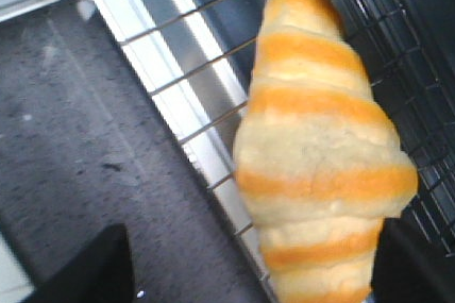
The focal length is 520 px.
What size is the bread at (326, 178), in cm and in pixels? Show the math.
Real span ≈ 13.4 cm
Opposite edges: (265, 7), (367, 293)
Span in pixels = √((367 - 265)² + (293 - 7)²) = 304 px
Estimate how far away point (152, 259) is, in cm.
27.4
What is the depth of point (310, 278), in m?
0.20
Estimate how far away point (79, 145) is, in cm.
26.5
